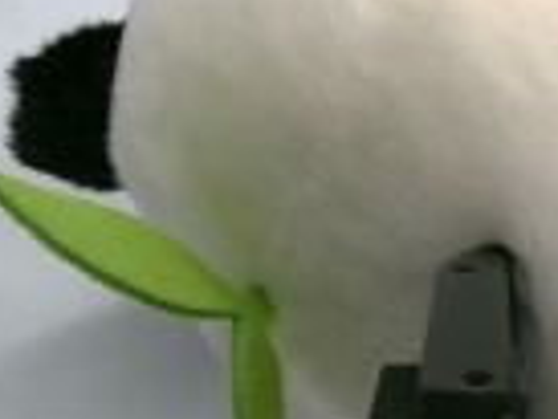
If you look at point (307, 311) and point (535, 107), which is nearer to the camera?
point (535, 107)

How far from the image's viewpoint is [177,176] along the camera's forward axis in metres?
0.124

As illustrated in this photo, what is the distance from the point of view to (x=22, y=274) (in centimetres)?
21.3

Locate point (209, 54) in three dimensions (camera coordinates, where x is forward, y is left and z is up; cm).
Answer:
(11.2, 0.7, 1.8)

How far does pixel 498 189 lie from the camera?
0.095m

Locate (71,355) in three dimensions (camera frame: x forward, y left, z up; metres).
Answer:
(0.199, 0.042, -0.031)

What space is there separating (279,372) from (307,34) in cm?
5.6

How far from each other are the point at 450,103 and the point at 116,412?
12.0 centimetres

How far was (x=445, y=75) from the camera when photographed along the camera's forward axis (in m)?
0.095

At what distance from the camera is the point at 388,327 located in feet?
0.382

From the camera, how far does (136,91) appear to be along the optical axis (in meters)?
0.123

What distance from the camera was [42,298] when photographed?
8.21 inches

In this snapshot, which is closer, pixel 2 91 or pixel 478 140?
pixel 478 140

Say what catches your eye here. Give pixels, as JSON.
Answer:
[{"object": "green felt leaf", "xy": [132, 262]}]

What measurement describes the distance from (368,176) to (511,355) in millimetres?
34

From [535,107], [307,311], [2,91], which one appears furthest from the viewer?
[2,91]

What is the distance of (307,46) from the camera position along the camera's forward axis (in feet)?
0.337

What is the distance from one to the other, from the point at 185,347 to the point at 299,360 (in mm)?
73
